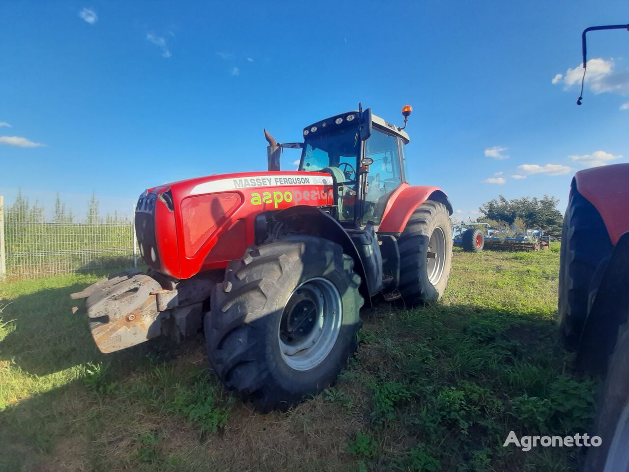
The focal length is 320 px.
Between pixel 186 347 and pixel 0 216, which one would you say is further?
pixel 0 216

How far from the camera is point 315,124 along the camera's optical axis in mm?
4074

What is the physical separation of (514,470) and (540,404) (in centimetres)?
43

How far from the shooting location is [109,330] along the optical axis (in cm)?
200

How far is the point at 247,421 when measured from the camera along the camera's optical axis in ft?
6.65

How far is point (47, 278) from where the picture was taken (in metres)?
7.09

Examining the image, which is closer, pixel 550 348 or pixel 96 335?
pixel 96 335

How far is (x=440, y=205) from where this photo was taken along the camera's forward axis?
477 cm

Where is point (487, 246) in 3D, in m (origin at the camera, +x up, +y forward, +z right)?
(-0.40, 12.13, 6.58)

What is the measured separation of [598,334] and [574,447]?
608 millimetres

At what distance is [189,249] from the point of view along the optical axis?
7.75ft

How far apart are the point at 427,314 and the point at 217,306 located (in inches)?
100

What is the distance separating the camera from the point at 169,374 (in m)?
2.44

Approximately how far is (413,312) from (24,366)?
3.77m

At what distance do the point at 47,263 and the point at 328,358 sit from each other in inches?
314

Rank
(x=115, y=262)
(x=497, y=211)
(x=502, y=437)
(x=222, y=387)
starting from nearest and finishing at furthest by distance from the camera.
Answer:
(x=502, y=437) → (x=222, y=387) → (x=115, y=262) → (x=497, y=211)

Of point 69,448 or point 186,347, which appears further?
point 186,347

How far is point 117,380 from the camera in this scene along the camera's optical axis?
247 cm

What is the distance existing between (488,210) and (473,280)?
23.2 meters

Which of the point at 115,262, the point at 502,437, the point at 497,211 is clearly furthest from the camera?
the point at 497,211

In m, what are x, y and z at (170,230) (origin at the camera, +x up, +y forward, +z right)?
(0.04, 2.30, -1.04)

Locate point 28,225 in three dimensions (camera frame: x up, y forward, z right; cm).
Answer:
(23, 718, -642)

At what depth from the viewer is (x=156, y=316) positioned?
2.19 meters
